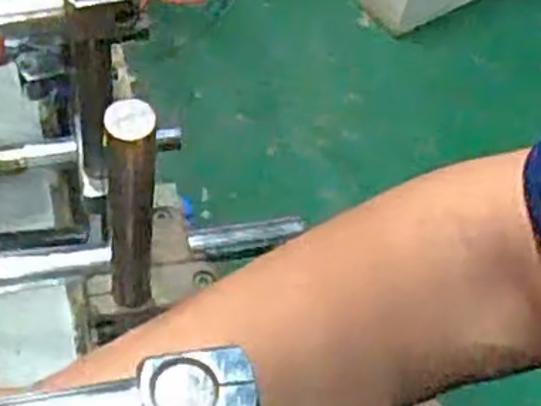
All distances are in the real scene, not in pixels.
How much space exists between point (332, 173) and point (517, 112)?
0.530m

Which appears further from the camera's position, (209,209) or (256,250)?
(209,209)

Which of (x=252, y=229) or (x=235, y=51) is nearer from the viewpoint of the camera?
(x=252, y=229)

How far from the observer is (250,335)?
1.349ft

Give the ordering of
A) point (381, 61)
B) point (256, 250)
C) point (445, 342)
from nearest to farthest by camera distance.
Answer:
point (445, 342)
point (256, 250)
point (381, 61)

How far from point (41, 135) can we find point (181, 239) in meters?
0.440

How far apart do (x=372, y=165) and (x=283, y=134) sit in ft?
0.799

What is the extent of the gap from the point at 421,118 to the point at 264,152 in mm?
410

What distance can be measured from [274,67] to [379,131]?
0.329 m

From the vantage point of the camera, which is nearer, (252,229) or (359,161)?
(252,229)

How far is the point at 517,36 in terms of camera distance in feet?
6.987

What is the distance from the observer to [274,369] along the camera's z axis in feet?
1.348

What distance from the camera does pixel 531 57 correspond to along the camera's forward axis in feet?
7.169

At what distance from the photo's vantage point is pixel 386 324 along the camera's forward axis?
15.80 inches

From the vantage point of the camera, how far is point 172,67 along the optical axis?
6.315 feet

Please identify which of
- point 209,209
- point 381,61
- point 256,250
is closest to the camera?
point 256,250

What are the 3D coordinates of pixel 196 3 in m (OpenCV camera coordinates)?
(-0.162, -0.428, 1.826)

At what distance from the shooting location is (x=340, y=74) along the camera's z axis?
78.48 inches

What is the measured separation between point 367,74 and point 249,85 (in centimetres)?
27.8

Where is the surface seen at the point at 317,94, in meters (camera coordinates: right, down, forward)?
(0.100, -0.249, 1.998)

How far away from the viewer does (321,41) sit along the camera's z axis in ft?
6.463

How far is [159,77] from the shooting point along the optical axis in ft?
6.379

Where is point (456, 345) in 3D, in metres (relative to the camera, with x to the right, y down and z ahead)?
(0.080, 0.063, 0.396)
